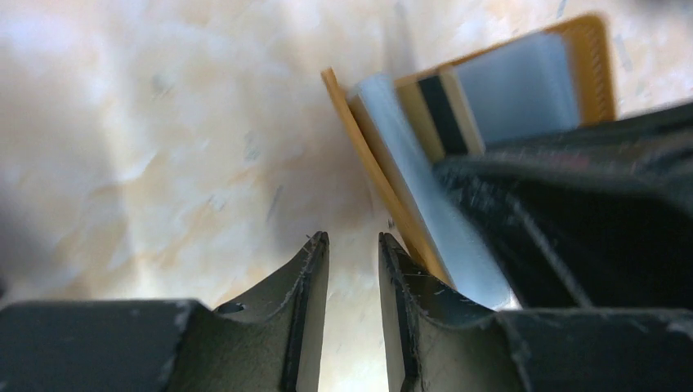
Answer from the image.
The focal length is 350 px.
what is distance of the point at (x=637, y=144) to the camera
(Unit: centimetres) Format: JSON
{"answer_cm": 6.4}
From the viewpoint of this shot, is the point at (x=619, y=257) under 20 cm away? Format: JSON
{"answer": true}
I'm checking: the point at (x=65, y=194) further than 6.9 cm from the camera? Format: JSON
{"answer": true}
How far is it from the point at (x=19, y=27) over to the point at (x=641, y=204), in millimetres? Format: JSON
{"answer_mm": 174}
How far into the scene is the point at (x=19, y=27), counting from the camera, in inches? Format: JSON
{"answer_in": 4.4}
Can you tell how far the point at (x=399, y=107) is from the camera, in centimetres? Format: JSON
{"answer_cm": 12.2}
